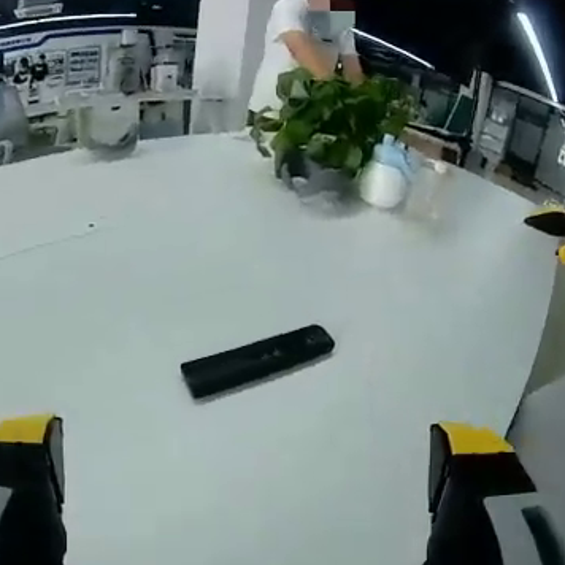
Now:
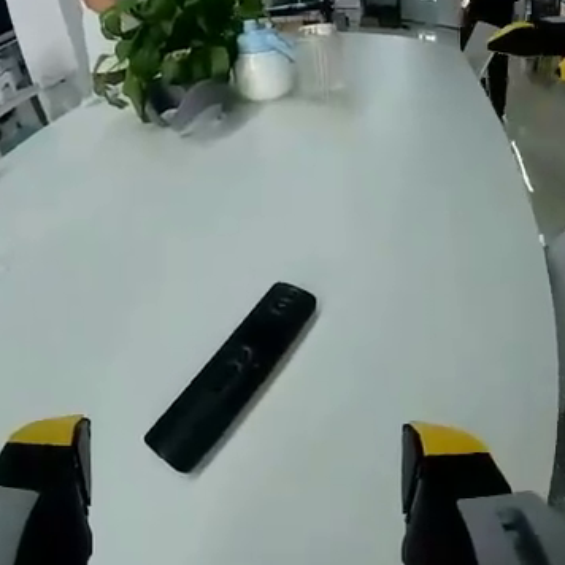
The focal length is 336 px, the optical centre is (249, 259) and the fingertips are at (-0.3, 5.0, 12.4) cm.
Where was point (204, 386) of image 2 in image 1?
[238, 356]
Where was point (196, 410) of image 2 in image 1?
[225, 366]
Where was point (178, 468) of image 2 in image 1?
[194, 394]
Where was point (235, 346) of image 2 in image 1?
[269, 345]
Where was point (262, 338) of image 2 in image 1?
[289, 349]
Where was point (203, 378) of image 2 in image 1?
[239, 352]
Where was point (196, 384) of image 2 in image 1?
[232, 353]
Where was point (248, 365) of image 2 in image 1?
[271, 358]
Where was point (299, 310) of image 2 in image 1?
[321, 346]
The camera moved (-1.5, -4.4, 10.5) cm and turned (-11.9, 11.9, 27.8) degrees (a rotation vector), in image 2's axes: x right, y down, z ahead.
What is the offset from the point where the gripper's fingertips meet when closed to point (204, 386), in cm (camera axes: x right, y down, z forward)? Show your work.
Same point in image 1: (238, 356)
Lens distortion: small
Without the rotation = (238, 356) rotated by (11.9, -11.9, -27.8) degrees = (201, 298)
Parallax in y = 298 - 386 = -88 px
Pixels from centre = 298 - 259 = 39 px
Depth = (focal length * move down - pixels from centre * move ahead) / parallax = (336 * (-4.4) - 39 * 10.5) / (-88) = (-1478.4 - 409.5) / (-88) = -1887.9 / (-88) = 21.5 cm
Right of the camera: about -3.0 cm
Down from the camera: about 8.6 cm
From the fingertips = (right, down, depth) - fingertips = (-3.0, 8.6, 21.5) - (-0.3, 5.0, 12.4) = (-2.7, 3.6, 9.1) cm
Would the fingertips close on that exact spot? no
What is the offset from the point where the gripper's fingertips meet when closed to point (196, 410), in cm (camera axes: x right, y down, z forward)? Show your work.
Same point in image 1: (225, 366)
Lens distortion: too large to triangulate
Estimated depth: about 19.3 cm
Right of the camera: about -3.4 cm
Down from the camera: about 9.4 cm
From the fingertips = (right, down, depth) - fingertips = (-3.4, 9.4, 19.3) - (-0.3, 5.0, 12.4) = (-3.1, 4.4, 6.9) cm
Would the fingertips close on that exact spot? no
